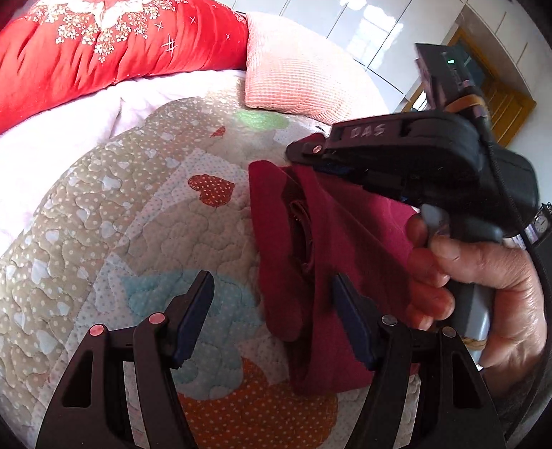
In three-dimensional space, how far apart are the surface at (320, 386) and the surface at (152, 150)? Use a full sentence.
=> The vector from the surface at (320, 386) to the surface at (152, 150) has a length of 9.7 in.
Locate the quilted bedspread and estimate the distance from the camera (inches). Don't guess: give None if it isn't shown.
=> (132, 218), 5.6 in
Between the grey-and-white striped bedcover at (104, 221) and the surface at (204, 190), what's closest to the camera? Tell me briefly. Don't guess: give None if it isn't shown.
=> None
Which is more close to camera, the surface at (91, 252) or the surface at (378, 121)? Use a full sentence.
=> Looking at the surface at (91, 252) and the surface at (378, 121), what sits nearer the lens is the surface at (378, 121).
